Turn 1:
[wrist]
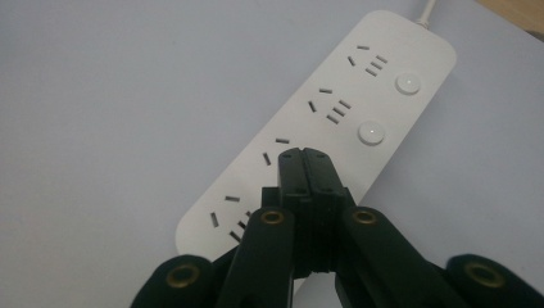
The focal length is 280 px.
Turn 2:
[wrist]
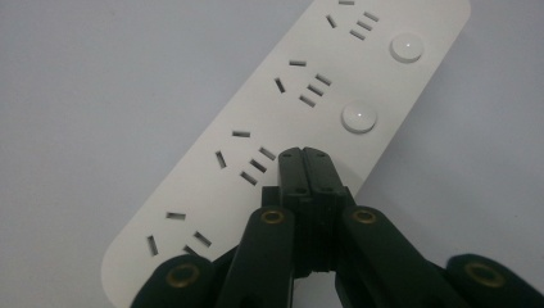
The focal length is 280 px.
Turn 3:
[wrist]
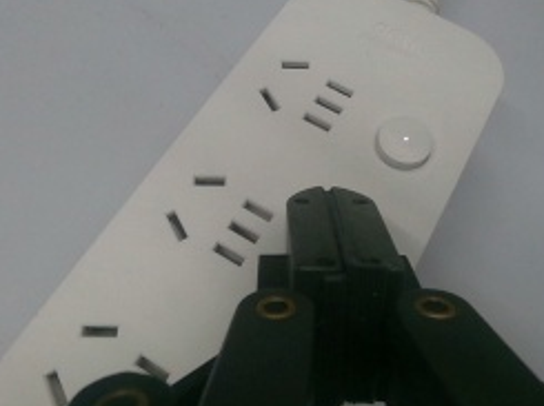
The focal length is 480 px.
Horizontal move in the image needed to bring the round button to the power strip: left.
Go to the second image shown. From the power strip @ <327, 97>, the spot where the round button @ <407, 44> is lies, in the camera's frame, 3.6 cm right, 2.4 cm up and 0.4 cm forward.
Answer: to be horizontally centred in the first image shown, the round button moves left.
